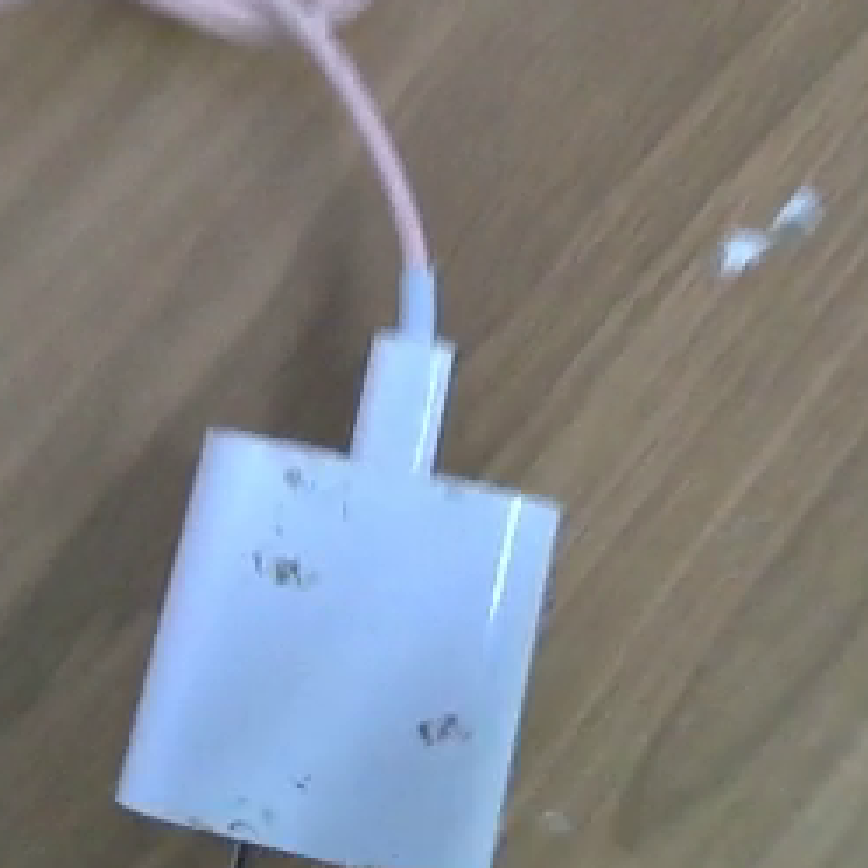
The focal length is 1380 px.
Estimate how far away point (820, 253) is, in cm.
18.3
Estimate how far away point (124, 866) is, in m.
0.17
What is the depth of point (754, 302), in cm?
18.2
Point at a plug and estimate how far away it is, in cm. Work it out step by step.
Pixel: (344, 652)
Endpoints: (298, 855), (428, 335)
Apparent size = √((428 - 298)² + (855 - 335)²) = 536 px
True size ≈ 6.0 cm
Distance = focal length × true size / apparent size = 1380 × 6.0 / 536 = 15.4 cm
